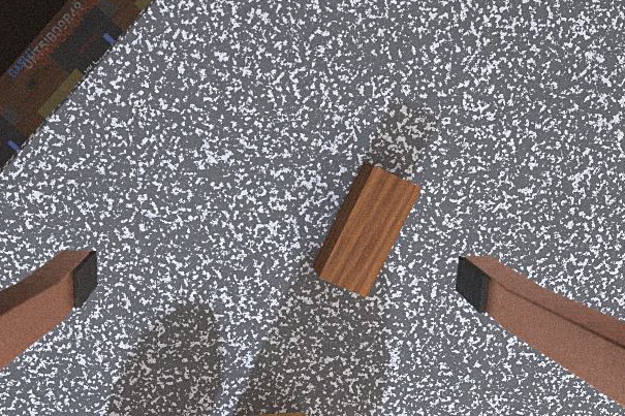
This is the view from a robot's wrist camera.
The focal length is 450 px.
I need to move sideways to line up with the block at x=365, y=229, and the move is 46 millimeters right.
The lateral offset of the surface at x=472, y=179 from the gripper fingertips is 103 millimeters right.
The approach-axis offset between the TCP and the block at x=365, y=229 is 79 millimeters.
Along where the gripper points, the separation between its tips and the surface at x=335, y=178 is 95 millimeters.
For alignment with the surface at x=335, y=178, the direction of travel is right.
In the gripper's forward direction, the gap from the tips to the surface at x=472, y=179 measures 98 millimeters.
